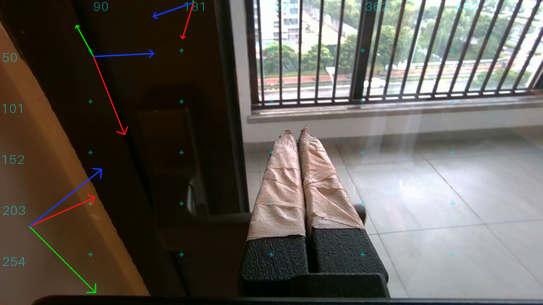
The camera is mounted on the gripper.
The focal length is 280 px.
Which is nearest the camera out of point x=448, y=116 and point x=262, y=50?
point x=262, y=50
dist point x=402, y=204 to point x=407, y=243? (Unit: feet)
0.9
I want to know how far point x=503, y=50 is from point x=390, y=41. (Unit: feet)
3.2
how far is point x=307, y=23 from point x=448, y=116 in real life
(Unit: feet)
4.3
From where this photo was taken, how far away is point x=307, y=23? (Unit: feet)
5.5
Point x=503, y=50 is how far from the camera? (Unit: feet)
6.7
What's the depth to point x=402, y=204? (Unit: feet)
5.3
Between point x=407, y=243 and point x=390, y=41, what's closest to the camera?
point x=407, y=243
